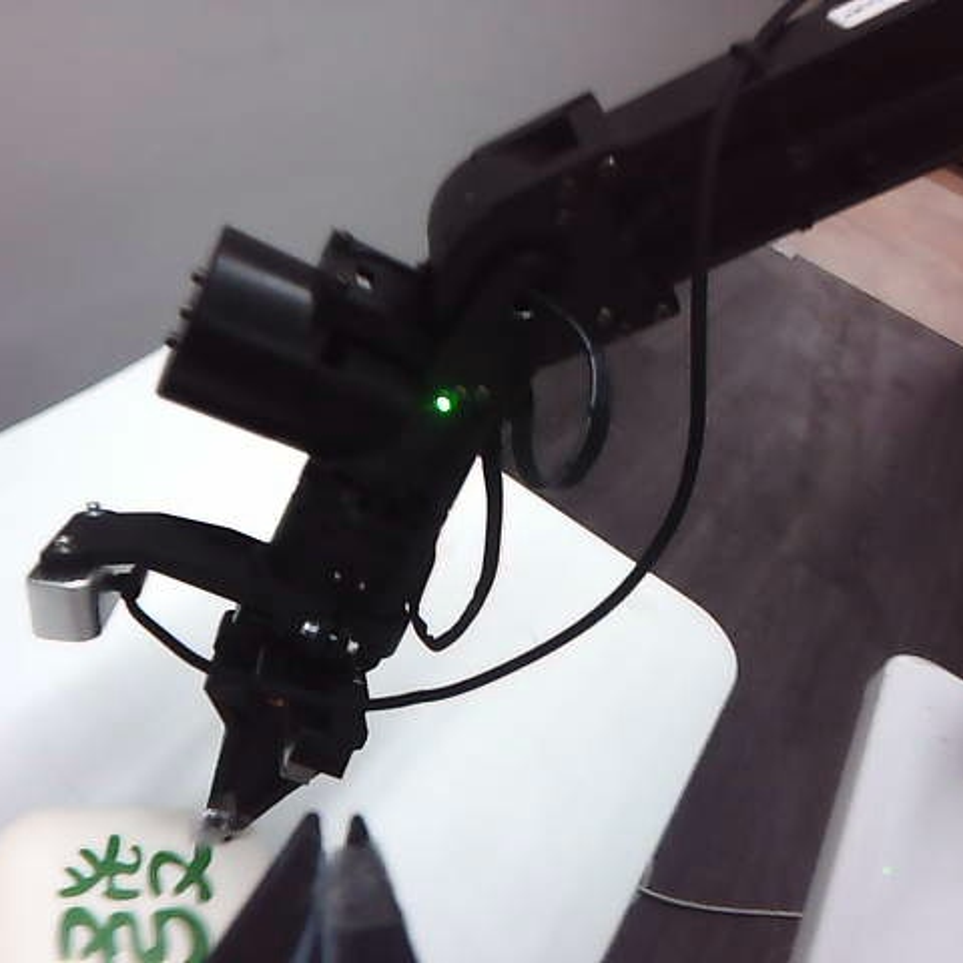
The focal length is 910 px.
Which horizontal and vertical shift centers the end effector on the block at <101, 899>?
Left: 123 millimeters, down: 254 millimeters.
Along the gripper's pointing direction, how far is the fingertip plane from the block at <101, 899>?
182 millimeters.
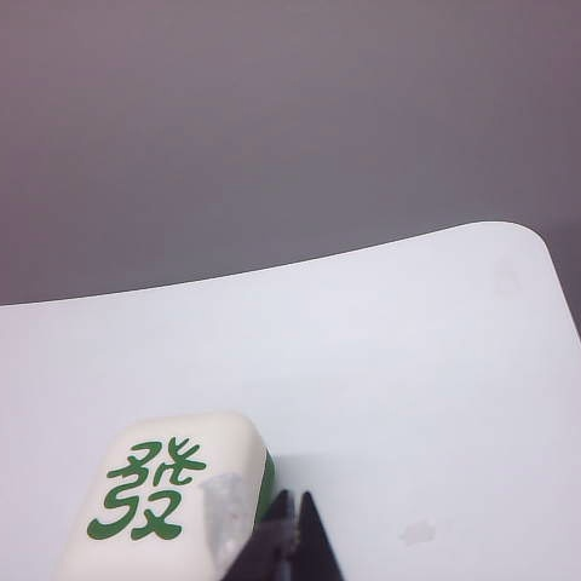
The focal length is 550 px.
Along the gripper's pointing direction, how far is the fingertip plane from the foam mahjong at <164, 494>?
109 millimeters.
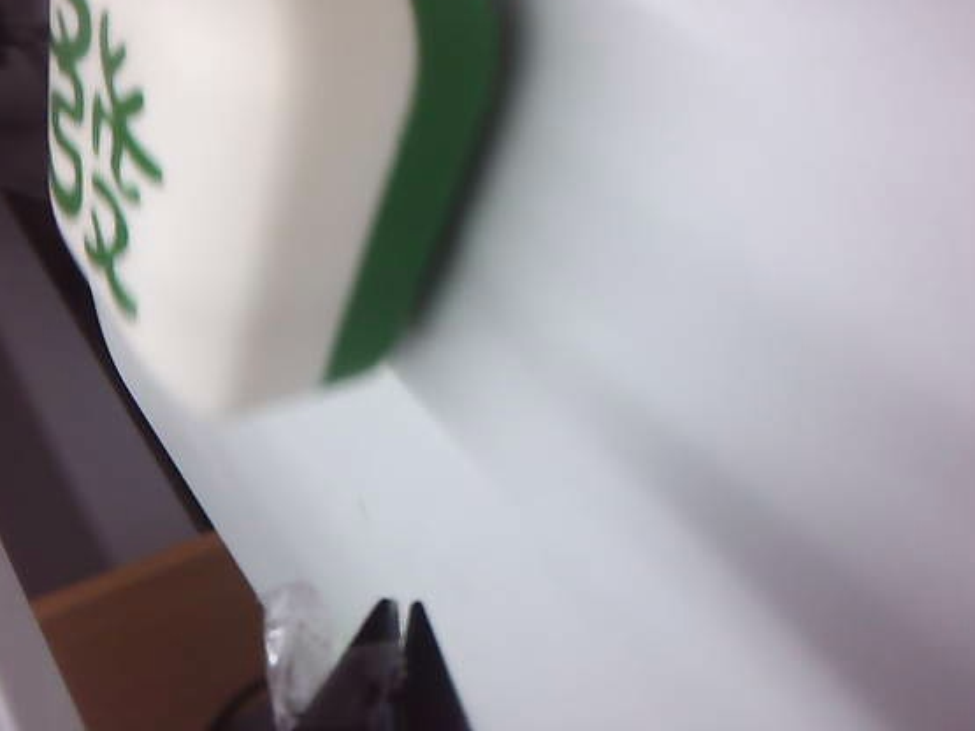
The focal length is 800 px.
Along the gripper's pointing direction, how far is the fingertip plane from the block?
54 millimeters.
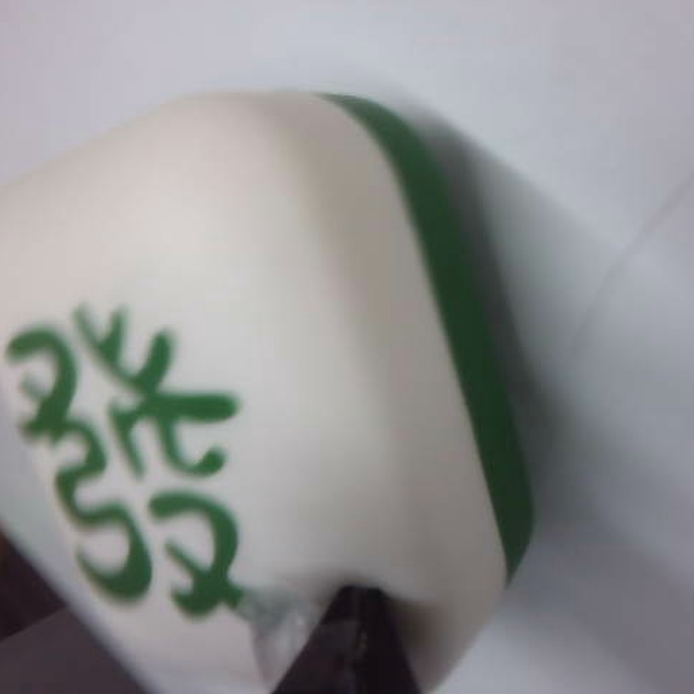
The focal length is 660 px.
Along the gripper's pointing direction, how far is the fingertip plane from the block at <255, 349>?
17 millimeters.
